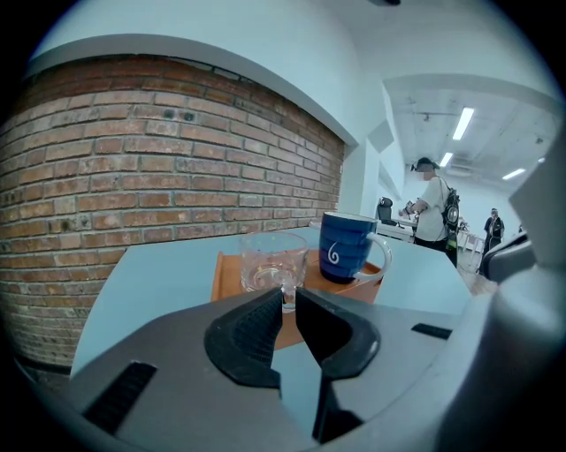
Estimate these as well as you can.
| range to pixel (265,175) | 57.1 cm. |
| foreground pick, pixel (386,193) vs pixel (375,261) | Pixel (375,261). |
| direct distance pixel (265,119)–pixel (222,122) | 20.0 cm. |
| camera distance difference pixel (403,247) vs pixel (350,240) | 40.2 cm. |
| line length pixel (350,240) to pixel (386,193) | 303.8 cm. |
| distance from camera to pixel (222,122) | 39.6 cm. |
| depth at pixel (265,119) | 50.0 cm. |
